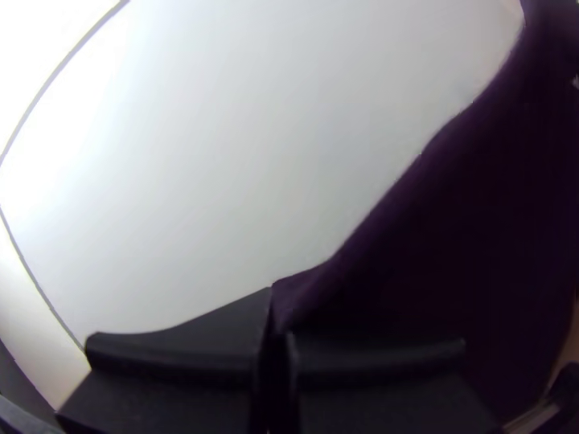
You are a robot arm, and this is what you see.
Q1. Would you say pixel x=56, y=372 sits under 20 inches away from the camera?
A1. nope

Q2. What's the range from the camera to pixel x=66, y=199 (inches)?
A2. It's roughly 22.7 inches from the lens.

Q3. Less than 11 inches from the camera: is that where pixel x=140, y=130 is?
A3. nope

Q4. how far away is pixel x=56, y=121 from the camera in this shot
I need it in inches.
A4. Estimated at 21.7 inches.

Q5. How far off is pixel x=100, y=264 from whoever took this picture (inches)?
A5. 23.5 inches from the camera.

